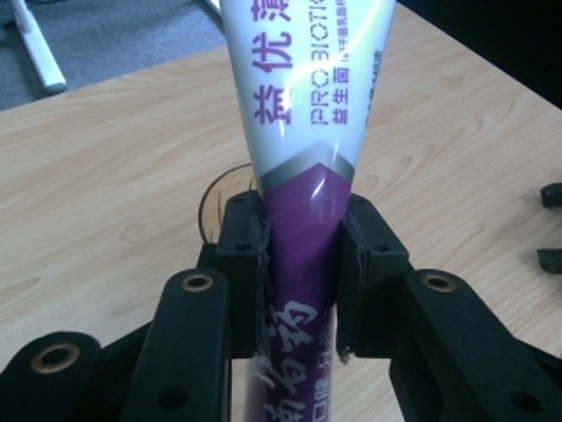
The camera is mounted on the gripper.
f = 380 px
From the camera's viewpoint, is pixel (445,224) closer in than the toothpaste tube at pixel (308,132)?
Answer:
nope
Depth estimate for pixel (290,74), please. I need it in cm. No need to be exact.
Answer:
Estimated at 8cm.
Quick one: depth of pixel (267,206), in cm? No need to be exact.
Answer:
The depth is 9cm.
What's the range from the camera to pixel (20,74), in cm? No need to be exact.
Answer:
It's 126cm away.
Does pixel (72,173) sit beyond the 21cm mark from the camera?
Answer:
yep
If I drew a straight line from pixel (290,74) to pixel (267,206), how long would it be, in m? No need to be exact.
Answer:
Straight line: 0.03m.
